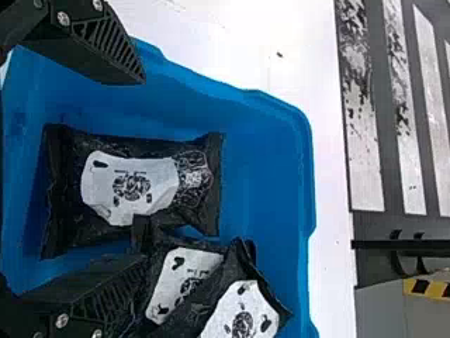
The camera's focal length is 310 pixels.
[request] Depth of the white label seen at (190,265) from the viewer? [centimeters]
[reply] I'd estimate 22.6 centimeters.
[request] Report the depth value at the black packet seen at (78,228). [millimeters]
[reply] It's roughly 203 millimeters from the lens.
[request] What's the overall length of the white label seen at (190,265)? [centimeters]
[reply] Best guess, 5.3 centimeters.
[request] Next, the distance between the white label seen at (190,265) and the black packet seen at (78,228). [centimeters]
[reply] I get 8.0 centimeters.
